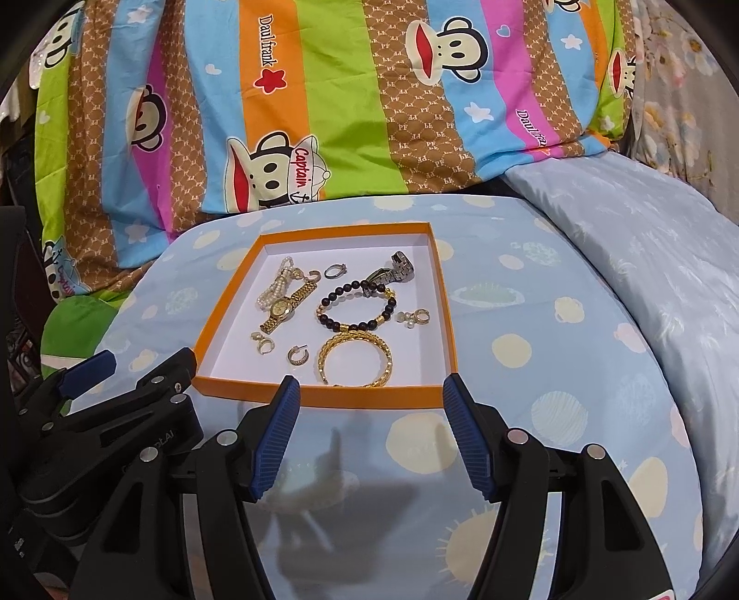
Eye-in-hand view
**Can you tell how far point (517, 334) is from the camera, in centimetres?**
22.6cm.

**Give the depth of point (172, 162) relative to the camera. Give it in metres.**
0.483m.

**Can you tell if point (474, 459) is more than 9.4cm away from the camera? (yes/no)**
No.

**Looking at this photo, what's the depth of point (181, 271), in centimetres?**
35.5cm.

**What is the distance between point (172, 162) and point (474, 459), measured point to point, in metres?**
0.752m.

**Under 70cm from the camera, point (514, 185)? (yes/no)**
Yes.

